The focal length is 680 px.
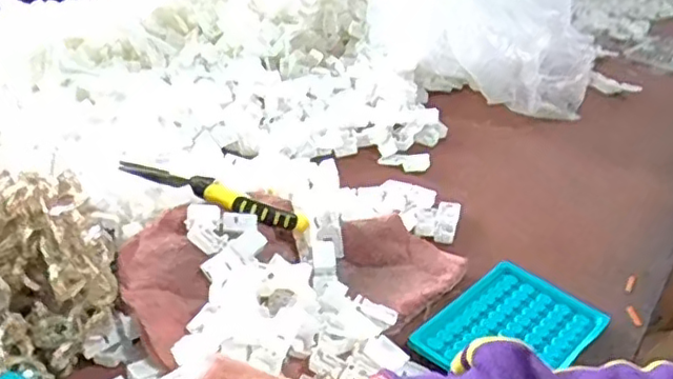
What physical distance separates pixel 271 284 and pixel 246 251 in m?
0.036

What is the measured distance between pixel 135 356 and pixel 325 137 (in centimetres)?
35.5

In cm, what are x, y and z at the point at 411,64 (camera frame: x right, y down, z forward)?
(9.7, -16.0, 86.7)

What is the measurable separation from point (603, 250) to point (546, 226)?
0.055m

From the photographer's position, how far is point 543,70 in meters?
0.831

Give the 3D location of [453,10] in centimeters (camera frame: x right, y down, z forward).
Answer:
(14.0, -21.5, 80.7)

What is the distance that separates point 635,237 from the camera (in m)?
0.633

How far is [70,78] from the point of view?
80.1 cm

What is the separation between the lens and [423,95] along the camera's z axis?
87.8 cm

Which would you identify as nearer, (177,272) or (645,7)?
(177,272)

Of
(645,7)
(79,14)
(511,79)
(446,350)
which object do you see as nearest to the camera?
(446,350)

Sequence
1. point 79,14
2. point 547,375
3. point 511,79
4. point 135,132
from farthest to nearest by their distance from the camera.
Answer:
point 79,14
point 511,79
point 135,132
point 547,375

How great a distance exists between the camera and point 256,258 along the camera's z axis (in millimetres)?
516

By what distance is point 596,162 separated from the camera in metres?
0.773

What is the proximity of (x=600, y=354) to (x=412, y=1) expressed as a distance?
50.8cm

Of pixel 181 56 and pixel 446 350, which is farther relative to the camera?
pixel 181 56

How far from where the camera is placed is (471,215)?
645 millimetres

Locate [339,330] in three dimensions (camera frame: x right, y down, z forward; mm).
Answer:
(2, 99, 479)

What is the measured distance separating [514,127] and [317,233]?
1.202 ft

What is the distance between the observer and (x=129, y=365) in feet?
1.521

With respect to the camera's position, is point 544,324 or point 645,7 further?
point 645,7

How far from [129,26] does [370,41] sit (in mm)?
323

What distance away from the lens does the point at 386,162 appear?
73.6 cm
